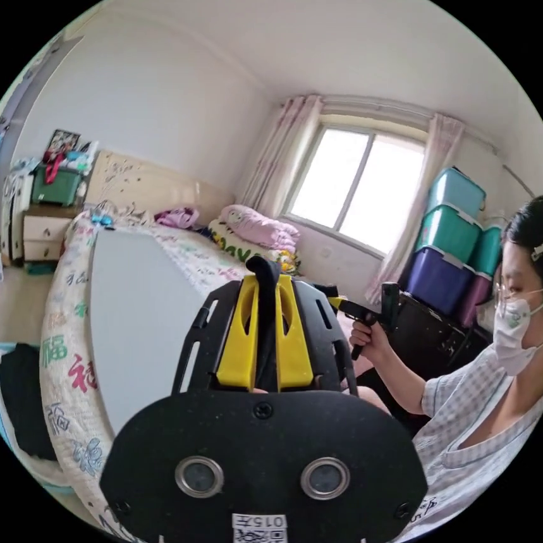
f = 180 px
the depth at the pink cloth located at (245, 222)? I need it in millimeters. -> Approx. 1821 mm.
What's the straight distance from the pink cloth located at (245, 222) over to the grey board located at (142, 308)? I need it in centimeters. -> Approx. 144.5 cm.
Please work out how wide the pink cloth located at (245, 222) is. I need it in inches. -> Approx. 11.8 in.
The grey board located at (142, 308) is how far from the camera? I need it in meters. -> Approx. 0.555 m.
